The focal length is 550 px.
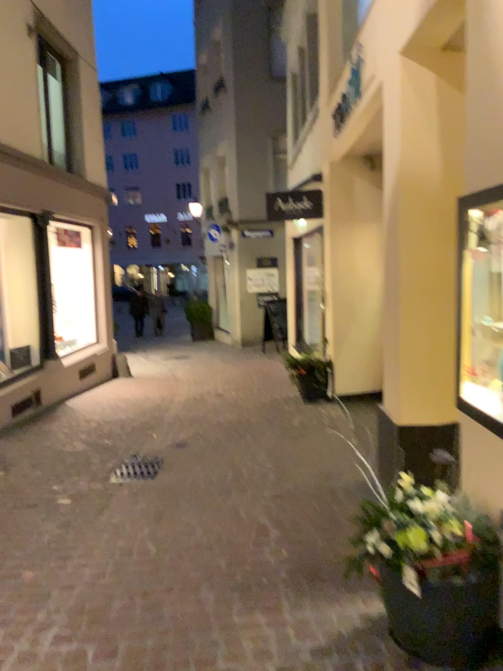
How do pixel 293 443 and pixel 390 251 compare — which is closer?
pixel 390 251

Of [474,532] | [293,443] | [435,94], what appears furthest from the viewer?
[293,443]

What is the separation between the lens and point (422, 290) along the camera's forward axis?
337cm

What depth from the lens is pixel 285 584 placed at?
2.62m

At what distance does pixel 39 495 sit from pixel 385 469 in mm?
2376

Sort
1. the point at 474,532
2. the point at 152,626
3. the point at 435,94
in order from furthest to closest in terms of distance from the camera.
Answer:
the point at 435,94
the point at 152,626
the point at 474,532

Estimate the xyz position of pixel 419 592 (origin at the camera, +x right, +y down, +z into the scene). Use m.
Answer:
(0.63, 0.98, 2.05)

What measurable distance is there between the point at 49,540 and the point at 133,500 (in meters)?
0.65

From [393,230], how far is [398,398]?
1.09m

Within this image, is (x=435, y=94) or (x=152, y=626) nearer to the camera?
(x=152, y=626)

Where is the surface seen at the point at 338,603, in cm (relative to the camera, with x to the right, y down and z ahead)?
(39, 122, 246)

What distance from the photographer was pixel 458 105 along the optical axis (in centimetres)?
321

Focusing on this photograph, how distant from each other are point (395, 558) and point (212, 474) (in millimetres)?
2358

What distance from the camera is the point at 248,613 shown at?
2.39m

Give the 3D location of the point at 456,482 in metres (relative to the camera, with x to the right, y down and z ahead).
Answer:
(0.95, 0.71, 2.55)

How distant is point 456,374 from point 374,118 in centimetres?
186

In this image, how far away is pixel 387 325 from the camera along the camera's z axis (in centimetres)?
368

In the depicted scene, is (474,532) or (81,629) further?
(81,629)

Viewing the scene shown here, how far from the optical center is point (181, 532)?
322 cm

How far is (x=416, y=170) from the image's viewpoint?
331 centimetres

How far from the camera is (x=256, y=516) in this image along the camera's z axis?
3.42 meters

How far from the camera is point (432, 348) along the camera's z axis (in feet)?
10.9

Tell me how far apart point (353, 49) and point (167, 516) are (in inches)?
141
